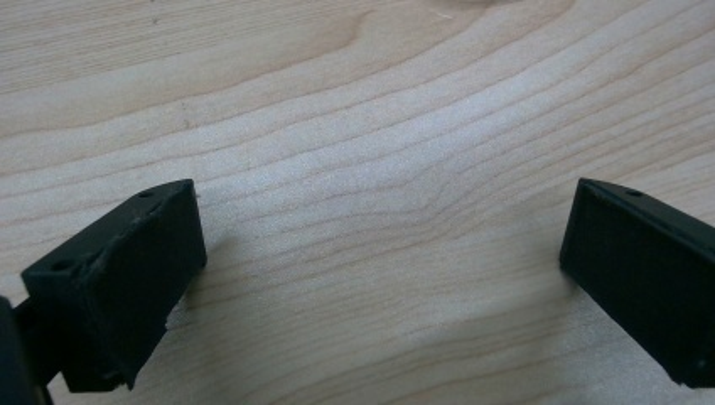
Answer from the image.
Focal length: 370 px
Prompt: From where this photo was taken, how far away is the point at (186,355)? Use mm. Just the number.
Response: 88

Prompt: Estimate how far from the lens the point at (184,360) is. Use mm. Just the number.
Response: 88

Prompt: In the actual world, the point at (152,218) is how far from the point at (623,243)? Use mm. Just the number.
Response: 88

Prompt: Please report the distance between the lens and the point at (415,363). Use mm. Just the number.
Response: 88

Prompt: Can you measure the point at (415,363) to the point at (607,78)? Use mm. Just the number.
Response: 111

